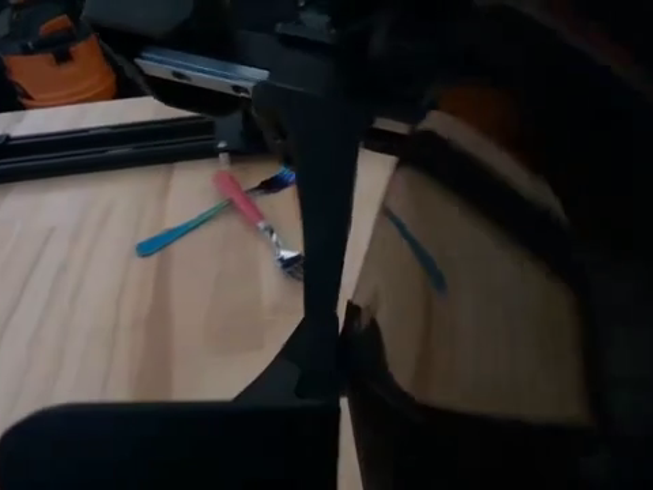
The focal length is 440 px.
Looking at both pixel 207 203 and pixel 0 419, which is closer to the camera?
pixel 0 419

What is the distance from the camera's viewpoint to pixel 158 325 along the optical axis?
0.340m

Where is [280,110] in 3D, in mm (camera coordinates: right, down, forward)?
(-12, -35, 114)

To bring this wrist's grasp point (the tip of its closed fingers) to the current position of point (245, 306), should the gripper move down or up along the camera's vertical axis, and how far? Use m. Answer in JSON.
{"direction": "down", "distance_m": 0.030}

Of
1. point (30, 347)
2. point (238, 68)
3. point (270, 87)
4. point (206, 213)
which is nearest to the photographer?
point (270, 87)

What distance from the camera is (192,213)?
43.7 centimetres

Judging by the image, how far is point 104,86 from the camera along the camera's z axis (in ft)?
7.182

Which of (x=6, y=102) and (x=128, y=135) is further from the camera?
(x=6, y=102)

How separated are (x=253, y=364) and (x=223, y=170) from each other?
242mm

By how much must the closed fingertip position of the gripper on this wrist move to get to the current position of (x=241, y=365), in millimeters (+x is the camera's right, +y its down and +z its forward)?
(-67, 67, 204)

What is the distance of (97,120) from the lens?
56.7cm

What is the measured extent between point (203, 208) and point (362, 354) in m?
0.387

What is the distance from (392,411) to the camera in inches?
2.64

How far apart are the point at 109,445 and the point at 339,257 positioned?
0.087 metres

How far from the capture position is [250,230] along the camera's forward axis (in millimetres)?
416

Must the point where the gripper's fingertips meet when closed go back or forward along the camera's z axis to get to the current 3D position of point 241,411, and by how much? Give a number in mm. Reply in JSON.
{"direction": "back", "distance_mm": 75}

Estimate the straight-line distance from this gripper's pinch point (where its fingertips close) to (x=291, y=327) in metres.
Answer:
0.233

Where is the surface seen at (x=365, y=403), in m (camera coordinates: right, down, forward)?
(0.007, 0.029, 0.081)

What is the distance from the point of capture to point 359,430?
84 mm

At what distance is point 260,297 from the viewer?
1.175 ft

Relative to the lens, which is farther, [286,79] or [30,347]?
[30,347]

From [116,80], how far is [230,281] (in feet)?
7.721

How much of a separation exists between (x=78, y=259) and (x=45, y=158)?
0.178 metres

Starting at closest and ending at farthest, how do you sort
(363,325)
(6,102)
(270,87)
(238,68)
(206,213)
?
(363,325)
(270,87)
(238,68)
(206,213)
(6,102)

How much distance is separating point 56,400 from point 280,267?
0.193 meters

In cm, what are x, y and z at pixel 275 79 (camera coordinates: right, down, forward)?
(-1.3, -4.3, 11.3)

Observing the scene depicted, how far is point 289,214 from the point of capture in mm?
431
